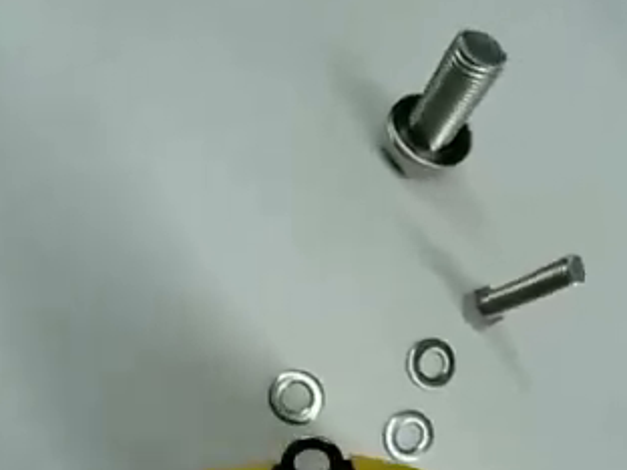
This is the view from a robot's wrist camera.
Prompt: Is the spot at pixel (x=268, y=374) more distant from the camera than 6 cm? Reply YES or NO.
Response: YES

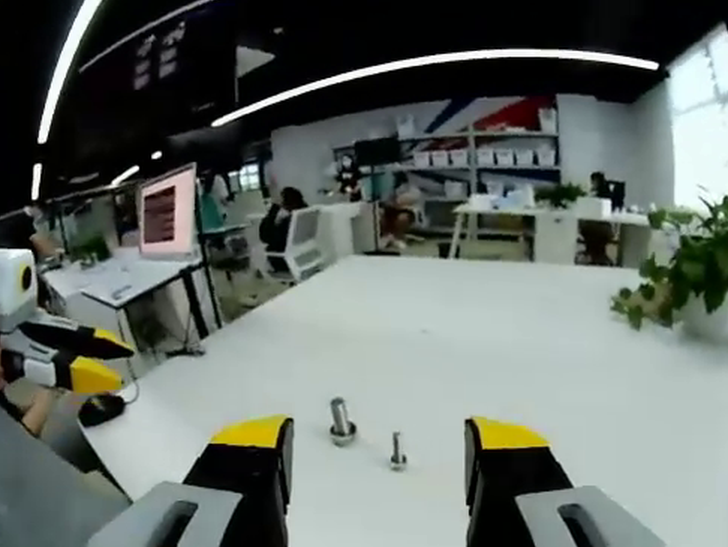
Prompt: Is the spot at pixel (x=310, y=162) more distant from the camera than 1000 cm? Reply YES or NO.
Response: NO

